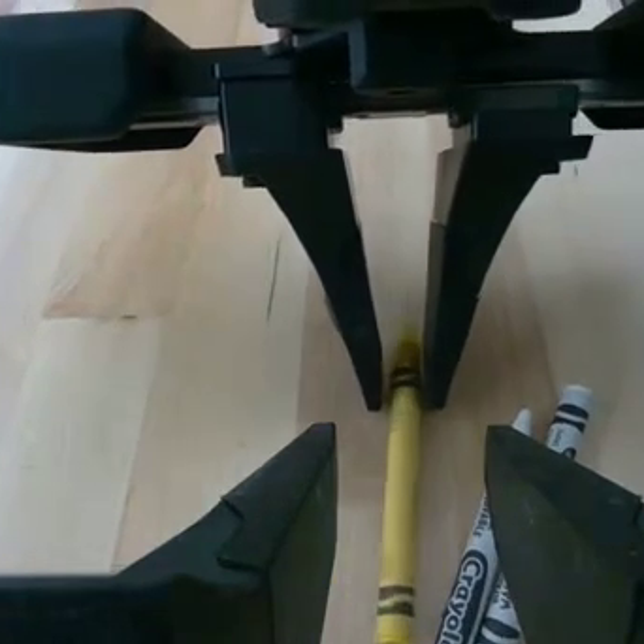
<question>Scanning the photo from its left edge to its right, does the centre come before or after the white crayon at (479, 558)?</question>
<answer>before</answer>
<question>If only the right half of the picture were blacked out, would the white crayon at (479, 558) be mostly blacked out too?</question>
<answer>yes</answer>
